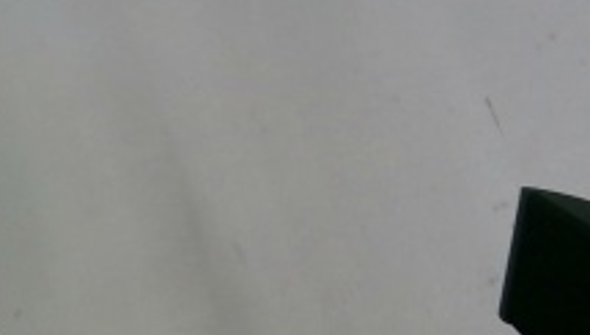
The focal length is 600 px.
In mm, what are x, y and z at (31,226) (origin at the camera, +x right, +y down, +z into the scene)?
(-109, 24, 232)

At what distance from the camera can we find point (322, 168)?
0.847 feet

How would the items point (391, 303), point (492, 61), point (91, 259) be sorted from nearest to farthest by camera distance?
point (91, 259) < point (391, 303) < point (492, 61)

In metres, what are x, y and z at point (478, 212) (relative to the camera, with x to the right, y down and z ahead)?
(0.076, 0.019, 0.268)

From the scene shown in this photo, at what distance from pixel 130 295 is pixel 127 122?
0.07m

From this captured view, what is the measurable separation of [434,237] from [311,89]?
0.08m

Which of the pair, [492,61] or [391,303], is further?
[492,61]

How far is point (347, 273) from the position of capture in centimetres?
25.4

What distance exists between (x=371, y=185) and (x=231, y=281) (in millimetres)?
72

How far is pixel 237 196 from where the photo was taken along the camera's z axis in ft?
0.82

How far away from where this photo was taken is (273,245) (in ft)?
0.82

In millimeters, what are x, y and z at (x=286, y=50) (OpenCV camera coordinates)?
(-5, -50, 262)

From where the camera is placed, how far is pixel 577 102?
0.28 metres

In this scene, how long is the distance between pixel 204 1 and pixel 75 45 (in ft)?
0.19

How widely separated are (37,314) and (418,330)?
6.18 inches

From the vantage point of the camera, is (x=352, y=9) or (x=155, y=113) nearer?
(x=155, y=113)

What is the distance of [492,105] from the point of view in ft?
0.91

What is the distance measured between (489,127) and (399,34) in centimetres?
5.6

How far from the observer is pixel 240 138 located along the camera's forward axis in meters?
0.25

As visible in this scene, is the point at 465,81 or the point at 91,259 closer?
the point at 91,259

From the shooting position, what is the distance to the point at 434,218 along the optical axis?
0.26 meters

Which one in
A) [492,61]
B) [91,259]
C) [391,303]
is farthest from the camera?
[492,61]

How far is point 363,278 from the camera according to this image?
255mm
